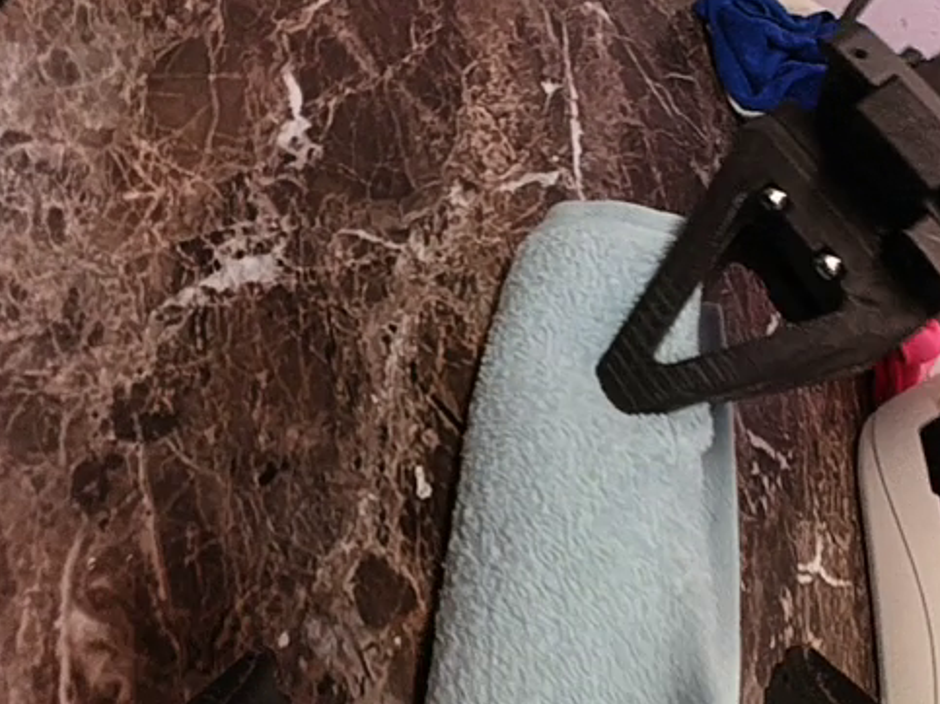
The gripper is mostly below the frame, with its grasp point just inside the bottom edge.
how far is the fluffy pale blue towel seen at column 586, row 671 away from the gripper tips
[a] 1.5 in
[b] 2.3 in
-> a
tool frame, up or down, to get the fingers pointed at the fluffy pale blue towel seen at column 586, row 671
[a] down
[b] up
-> a
